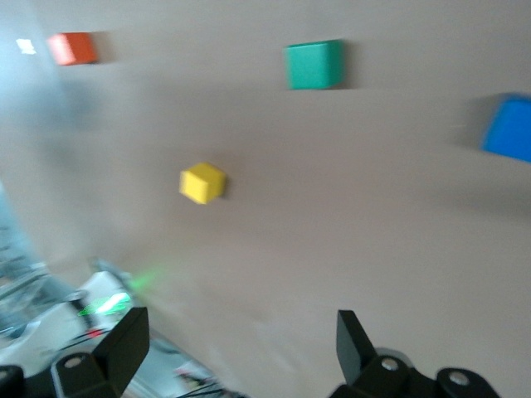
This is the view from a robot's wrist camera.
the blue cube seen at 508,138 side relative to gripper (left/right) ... right
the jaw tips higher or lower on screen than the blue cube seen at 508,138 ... lower
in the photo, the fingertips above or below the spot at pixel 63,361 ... above
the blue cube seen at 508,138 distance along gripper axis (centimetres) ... 13.8
